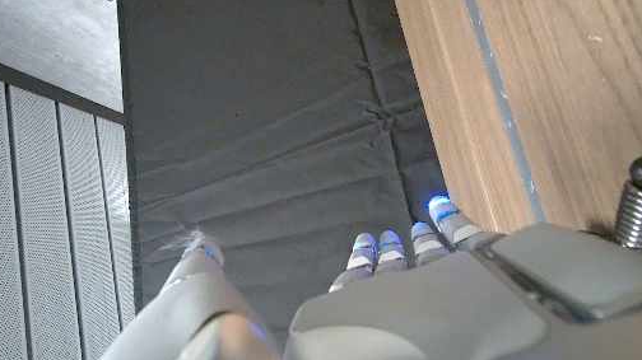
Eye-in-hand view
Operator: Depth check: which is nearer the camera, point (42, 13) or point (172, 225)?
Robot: When point (42, 13) and point (172, 225) are compared by distance to the camera, the closer is point (172, 225).
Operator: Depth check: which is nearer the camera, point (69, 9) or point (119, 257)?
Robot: When point (69, 9) and point (119, 257) are compared by distance to the camera, the closer is point (69, 9).
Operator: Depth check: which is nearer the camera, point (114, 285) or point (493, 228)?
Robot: When point (114, 285) and point (493, 228) are compared by distance to the camera, the closer is point (493, 228).
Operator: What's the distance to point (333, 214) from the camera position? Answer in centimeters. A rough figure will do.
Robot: From where the picture was taken, point (333, 214) is about 65 cm away.
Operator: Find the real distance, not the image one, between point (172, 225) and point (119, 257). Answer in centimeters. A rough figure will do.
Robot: Measured point to point, point (172, 225) and point (119, 257) are 101 cm apart.
